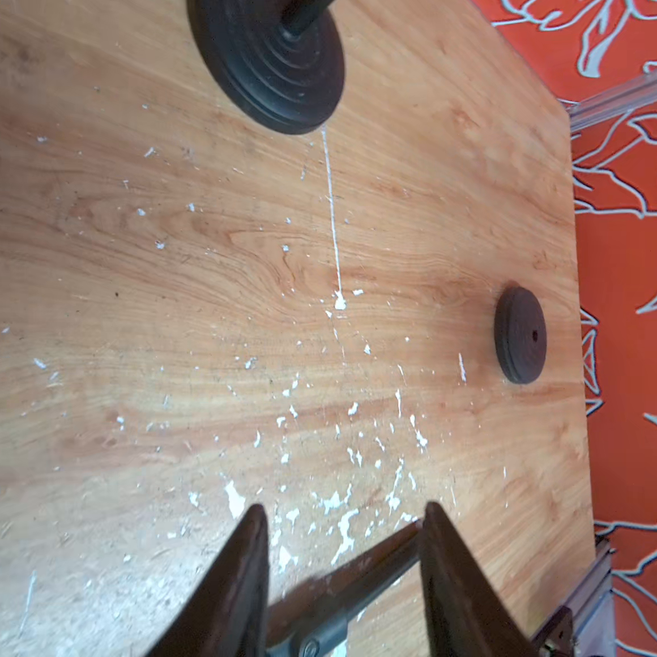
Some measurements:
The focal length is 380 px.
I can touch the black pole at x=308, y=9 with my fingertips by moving 2.1 cm left, 13.5 cm up and 22.3 cm forward.
